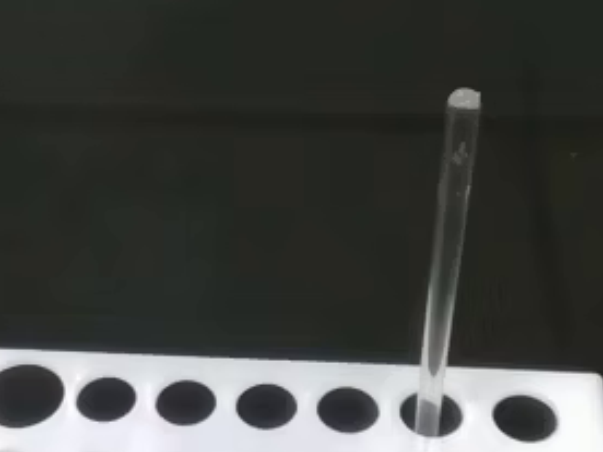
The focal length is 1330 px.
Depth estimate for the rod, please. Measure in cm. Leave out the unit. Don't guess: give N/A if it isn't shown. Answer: 38.5
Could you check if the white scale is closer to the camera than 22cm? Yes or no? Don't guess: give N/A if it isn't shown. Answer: N/A
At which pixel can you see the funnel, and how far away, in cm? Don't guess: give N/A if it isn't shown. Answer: N/A
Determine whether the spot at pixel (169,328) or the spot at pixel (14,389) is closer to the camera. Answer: spot at pixel (14,389)
